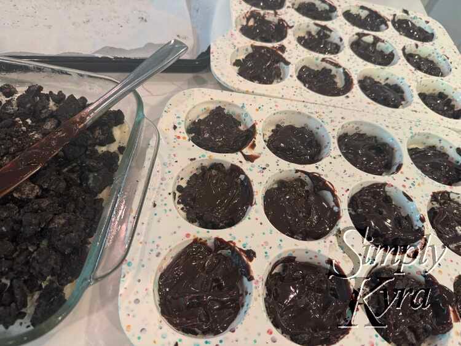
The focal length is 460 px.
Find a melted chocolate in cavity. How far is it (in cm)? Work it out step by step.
Pixel: (204, 287)
Opposite edges: (174, 327), (235, 245)
Apparent span = √((235 − 174)² + (327 − 245)²) = 102 px
True span ≈ 7.1 cm
Distance from the camera = focal length × true span / apparent span = 460 × 7.1 / 102 = 32.0 cm
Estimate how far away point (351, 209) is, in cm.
37.9
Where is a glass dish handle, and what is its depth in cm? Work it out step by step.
Pixel: (126, 202)
Opposite edges: (101, 279), (151, 122)
Apparent span = √((151 − 101)² + (279 − 122)²) = 165 px
True span ≈ 11.5 cm
Distance from the camera = focal length × true span / apparent span = 460 × 11.5 / 165 = 32.1 cm
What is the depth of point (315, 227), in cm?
36.0
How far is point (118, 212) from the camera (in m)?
0.317
